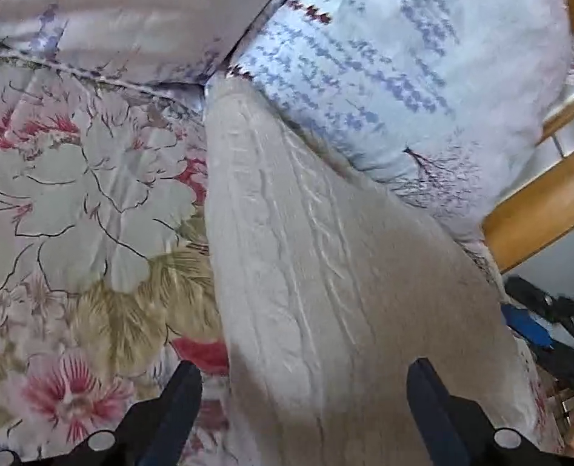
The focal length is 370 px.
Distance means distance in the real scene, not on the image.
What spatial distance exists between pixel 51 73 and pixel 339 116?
201 millimetres

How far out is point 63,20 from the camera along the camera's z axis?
6.09 inches

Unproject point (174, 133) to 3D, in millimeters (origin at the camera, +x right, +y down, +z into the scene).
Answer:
(-70, -63, 220)

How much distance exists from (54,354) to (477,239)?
1.949 ft

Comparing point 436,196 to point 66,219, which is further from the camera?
point 436,196

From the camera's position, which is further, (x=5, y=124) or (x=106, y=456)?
(x=5, y=124)

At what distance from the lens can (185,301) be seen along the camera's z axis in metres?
0.16

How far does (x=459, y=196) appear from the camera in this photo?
0.36m

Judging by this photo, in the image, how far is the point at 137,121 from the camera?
0.20 meters

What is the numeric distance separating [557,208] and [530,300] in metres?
1.46

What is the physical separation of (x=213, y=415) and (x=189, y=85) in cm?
21.5

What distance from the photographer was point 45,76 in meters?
0.18

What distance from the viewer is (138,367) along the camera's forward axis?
12.5 centimetres

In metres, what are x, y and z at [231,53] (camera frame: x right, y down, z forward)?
(-0.041, -0.131, 0.247)

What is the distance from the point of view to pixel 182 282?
16.3 centimetres

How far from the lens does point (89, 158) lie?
16.5 cm

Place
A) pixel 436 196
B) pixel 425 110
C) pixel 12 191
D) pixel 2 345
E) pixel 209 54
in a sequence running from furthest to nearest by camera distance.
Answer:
pixel 436 196 > pixel 425 110 > pixel 209 54 > pixel 12 191 > pixel 2 345
